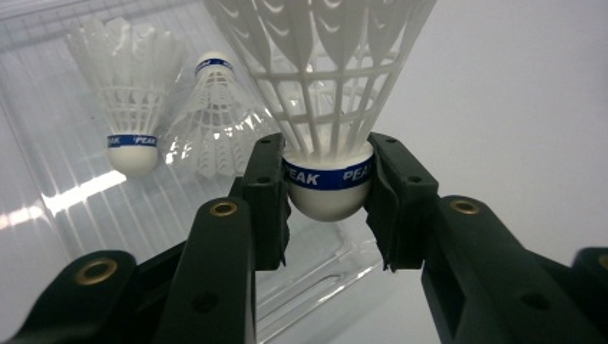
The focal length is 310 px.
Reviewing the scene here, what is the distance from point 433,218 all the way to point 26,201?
21.7cm

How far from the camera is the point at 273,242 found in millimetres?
85

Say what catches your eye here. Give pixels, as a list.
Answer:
- shuttlecock (326, 108)

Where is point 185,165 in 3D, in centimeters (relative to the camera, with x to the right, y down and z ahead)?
(-7.6, -0.4, 19.9)

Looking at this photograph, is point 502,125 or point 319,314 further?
point 502,125

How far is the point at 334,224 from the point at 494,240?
15.1 centimetres

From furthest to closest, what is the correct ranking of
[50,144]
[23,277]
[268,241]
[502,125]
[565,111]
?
[565,111] → [502,125] → [50,144] → [23,277] → [268,241]

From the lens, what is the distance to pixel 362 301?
0.661 ft

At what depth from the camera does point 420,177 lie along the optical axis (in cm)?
8.2

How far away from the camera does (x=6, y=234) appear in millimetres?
171

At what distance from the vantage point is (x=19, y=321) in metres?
0.16

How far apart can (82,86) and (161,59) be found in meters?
0.08

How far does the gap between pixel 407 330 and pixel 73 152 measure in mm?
241

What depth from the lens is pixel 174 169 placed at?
0.20 metres

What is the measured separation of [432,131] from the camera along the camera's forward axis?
0.26 m

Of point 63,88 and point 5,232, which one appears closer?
point 5,232

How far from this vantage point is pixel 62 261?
0.563 ft

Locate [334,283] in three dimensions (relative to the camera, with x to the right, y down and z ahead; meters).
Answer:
(0.020, 0.072, 0.201)
